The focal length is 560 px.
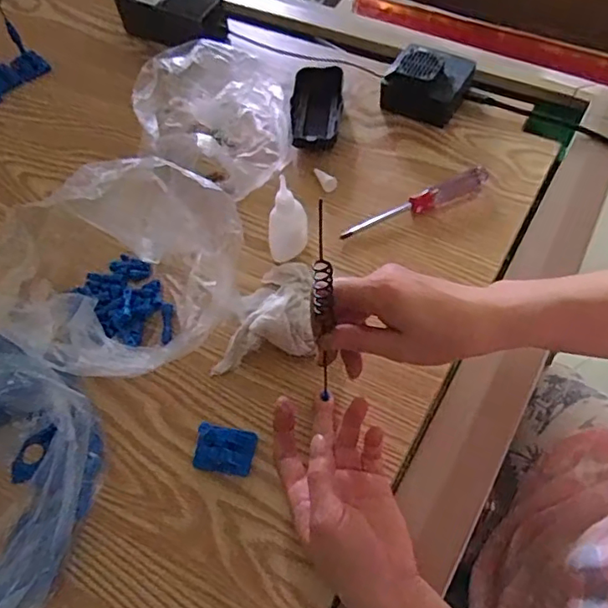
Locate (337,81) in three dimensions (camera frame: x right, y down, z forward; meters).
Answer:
(0.036, -0.237, 0.629)

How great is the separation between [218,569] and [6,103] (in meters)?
0.600

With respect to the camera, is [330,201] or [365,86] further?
[365,86]

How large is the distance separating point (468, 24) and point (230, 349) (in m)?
0.547

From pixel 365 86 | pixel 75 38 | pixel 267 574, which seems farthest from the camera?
pixel 75 38

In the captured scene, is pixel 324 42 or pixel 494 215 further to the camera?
pixel 324 42

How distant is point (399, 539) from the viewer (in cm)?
36.0

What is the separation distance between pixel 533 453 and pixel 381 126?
37.8 centimetres

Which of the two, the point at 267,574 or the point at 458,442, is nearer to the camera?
the point at 267,574

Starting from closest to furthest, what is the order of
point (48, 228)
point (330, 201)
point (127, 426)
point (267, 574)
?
1. point (267, 574)
2. point (127, 426)
3. point (48, 228)
4. point (330, 201)

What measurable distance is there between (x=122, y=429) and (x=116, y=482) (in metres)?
0.043

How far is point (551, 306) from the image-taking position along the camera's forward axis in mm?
355

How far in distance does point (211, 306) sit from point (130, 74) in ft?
1.175

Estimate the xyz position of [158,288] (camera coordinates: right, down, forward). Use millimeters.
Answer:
(-134, -13, 520)

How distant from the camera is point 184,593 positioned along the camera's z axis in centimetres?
37.4

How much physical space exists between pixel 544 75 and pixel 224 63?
1.154 feet

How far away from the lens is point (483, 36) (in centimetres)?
71.8

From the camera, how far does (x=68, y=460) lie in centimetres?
38.4

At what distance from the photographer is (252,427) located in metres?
0.436

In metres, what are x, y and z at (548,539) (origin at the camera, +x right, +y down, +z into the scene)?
(0.217, 0.210, 0.485)

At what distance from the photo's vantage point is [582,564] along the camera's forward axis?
40.0cm

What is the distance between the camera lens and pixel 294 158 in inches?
23.01

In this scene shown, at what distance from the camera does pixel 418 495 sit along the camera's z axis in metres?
0.579
